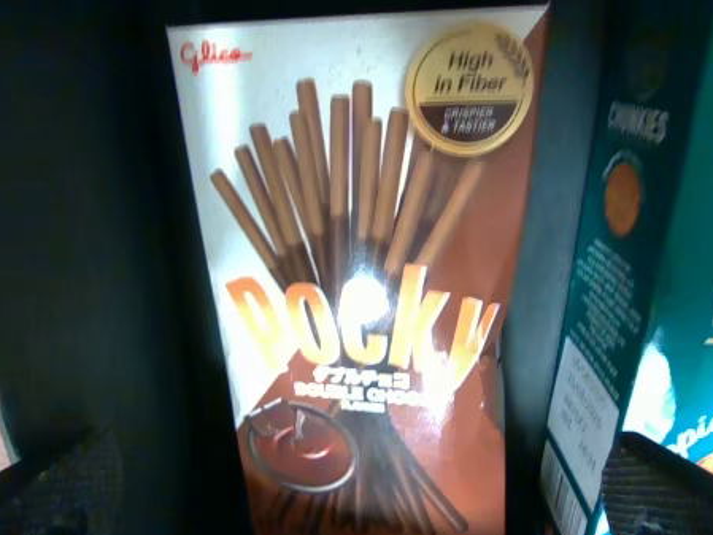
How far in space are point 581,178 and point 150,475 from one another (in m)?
0.133

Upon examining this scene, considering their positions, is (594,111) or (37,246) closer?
(37,246)

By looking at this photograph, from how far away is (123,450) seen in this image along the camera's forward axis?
0.115 m

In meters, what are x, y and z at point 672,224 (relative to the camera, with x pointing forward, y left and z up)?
(0.098, -0.060, 0.008)

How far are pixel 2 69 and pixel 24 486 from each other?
6.2cm

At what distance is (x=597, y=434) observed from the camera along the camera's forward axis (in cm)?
12.7

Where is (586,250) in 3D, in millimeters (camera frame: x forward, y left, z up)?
(131, -59, 4)

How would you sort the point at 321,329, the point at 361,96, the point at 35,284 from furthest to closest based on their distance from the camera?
the point at 321,329, the point at 361,96, the point at 35,284

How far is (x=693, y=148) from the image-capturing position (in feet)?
0.301

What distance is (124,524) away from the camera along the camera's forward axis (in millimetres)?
115

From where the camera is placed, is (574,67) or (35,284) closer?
(35,284)

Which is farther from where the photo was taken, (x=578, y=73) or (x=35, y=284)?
(x=578, y=73)

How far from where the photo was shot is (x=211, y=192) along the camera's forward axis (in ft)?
0.385

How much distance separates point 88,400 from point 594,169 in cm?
12.6

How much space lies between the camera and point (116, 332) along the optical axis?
0.113 metres

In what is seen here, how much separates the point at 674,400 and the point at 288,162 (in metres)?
0.099

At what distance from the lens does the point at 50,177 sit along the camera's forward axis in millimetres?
91

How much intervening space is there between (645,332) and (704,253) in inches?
0.76

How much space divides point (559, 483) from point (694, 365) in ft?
0.199

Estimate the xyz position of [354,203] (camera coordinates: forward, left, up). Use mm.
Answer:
(116, 0, 14)

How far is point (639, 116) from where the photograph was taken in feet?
0.351

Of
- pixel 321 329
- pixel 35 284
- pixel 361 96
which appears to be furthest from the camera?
pixel 321 329

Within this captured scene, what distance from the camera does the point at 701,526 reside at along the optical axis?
68 mm
